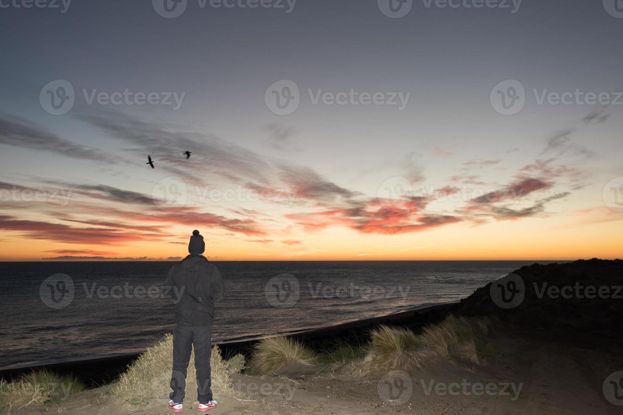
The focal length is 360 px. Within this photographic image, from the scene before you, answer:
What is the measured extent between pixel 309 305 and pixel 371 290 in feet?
78.0

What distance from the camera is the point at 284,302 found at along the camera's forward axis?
46.0m

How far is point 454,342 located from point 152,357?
8.38 m

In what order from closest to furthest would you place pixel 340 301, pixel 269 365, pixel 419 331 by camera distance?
pixel 269 365 < pixel 419 331 < pixel 340 301

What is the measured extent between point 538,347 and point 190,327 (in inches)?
507

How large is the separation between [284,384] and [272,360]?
2.35 m

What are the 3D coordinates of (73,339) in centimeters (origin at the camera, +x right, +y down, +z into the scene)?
(-1643, 915, 2484)

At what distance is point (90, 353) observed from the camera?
69.6 ft

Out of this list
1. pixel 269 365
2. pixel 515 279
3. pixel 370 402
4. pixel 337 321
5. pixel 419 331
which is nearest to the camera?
pixel 370 402

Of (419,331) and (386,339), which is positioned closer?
(386,339)

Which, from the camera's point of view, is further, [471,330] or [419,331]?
[419,331]

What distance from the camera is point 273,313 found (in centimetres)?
3694

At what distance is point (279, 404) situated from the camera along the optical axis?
6.10 meters

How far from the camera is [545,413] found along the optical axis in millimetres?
6934

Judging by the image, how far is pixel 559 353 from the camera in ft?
39.5

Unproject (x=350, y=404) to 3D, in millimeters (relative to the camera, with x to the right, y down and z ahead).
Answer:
(700, 3562, 6496)

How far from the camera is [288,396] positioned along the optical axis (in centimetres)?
666

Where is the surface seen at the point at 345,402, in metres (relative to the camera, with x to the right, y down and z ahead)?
(0.63, 3.60, 6.65)

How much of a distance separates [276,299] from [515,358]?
40957 mm

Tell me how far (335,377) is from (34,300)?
55.1 m

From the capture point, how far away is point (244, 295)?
54844 mm

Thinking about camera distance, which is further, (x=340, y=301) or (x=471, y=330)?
(x=340, y=301)

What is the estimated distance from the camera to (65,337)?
25578mm
